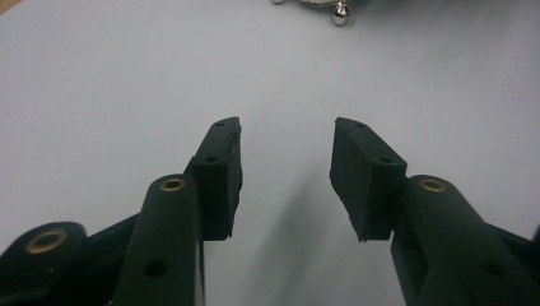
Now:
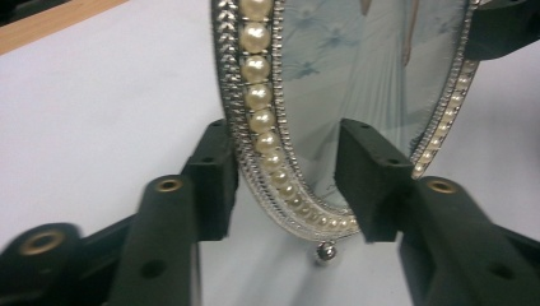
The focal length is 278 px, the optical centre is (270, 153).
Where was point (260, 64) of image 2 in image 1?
out of view
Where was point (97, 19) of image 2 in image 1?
out of view
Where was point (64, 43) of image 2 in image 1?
out of view
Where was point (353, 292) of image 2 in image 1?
[349, 59]
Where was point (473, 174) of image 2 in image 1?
out of view
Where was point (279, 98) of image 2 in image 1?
out of view
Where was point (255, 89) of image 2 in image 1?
out of view
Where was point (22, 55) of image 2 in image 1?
out of view
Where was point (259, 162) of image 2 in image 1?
out of view
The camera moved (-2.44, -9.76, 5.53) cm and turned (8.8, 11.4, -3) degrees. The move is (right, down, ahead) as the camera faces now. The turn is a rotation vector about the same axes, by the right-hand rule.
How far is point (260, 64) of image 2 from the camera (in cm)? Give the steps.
Same point in image 1: out of view, so can't triangulate
Depth ≈ 7.5 cm
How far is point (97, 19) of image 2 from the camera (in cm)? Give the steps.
Same point in image 1: out of view, so can't triangulate
Depth ≈ 29.3 cm
